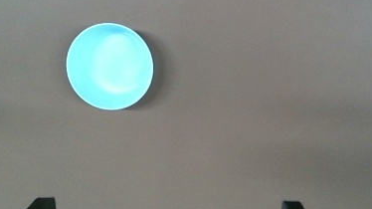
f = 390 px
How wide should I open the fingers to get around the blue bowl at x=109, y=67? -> Around 0.122m.
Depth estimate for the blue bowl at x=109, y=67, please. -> Around 0.560m.
